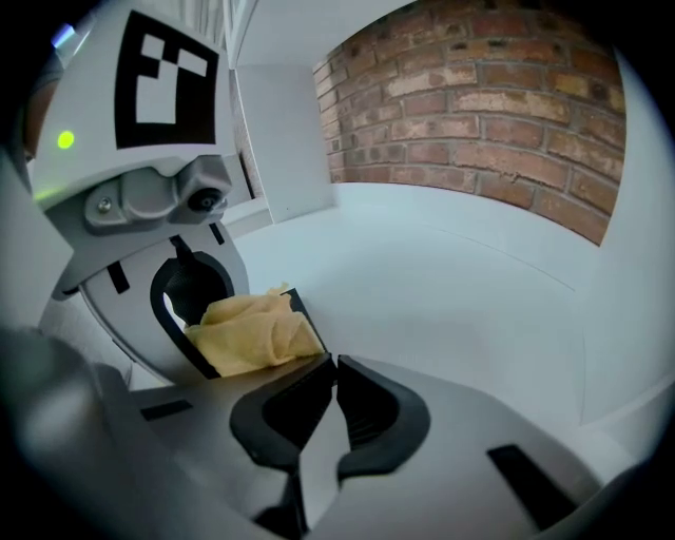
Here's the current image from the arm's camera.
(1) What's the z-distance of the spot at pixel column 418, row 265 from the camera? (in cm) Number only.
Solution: 21.7
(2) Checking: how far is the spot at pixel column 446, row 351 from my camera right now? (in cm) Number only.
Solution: 11.7
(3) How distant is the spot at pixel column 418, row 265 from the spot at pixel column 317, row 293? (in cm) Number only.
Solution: 14.7
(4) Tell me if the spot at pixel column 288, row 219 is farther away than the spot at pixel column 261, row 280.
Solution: yes
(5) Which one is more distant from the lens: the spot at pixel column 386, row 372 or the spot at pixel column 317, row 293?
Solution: spot at pixel column 317, row 293
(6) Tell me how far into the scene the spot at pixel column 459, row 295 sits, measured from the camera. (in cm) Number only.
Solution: 16.1
